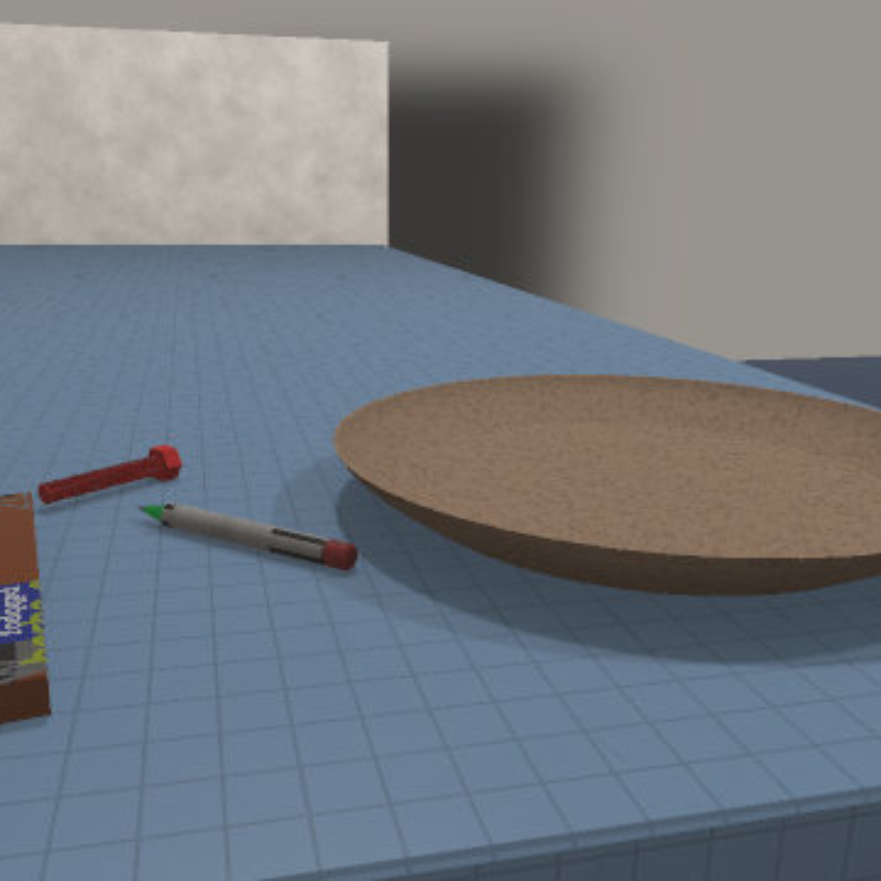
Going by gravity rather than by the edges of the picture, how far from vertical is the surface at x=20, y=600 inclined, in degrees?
90

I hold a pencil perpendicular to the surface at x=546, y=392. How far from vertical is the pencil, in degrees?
44

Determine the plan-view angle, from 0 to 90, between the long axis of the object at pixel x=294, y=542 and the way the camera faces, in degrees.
63

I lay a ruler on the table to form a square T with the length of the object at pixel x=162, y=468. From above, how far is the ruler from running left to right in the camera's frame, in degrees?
38

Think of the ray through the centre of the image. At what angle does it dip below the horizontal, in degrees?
15

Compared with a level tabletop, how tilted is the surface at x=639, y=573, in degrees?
38

